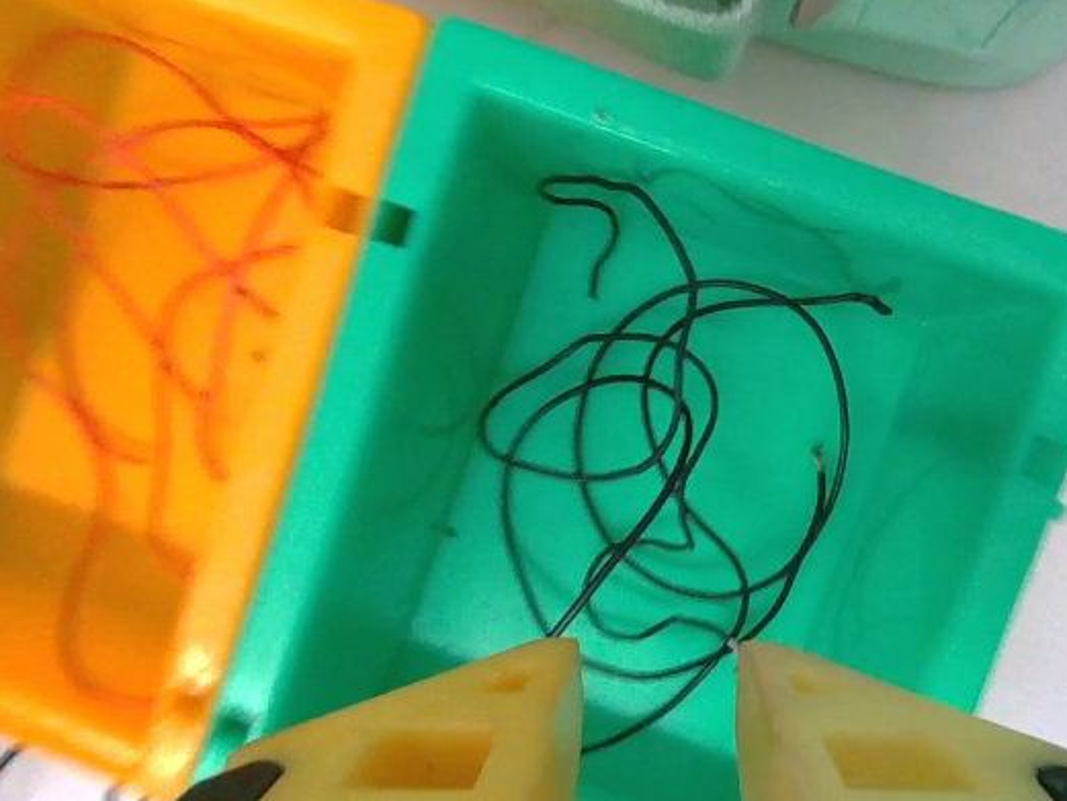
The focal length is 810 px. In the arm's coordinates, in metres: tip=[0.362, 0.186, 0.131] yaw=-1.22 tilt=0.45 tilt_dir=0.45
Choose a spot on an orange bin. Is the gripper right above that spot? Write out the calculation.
Orange bin: pixel (199, 103)
Where the gripper would land: (677, 514)
Gap right in the picture ≈ -0.125 m
Gap up in the picture ≈ 0.104 m
Picture right, in the arm's axes = (cos(yaw), sin(yaw)) = (cos(-1.22), sin(-1.22)) = (0.344, -0.939)
Picture up, in the arm's axes = (-sin(yaw), cos(yaw)) = (0.939, 0.344)
Move = gap right × picture right + gap up × picture up = -0.125 × (0.344, -0.939) + 0.104 × (0.939, 0.344) = (0.055, 0.153) m
Target = tip + move = (0.362, 0.186) + (0.055, 0.153) = (0.417, 0.339) m
Length of the move = √(0.055² + 0.153²) = 0.163 m
Lined up (within 0.02 m)? 0.163 ≥ 0.02, so no
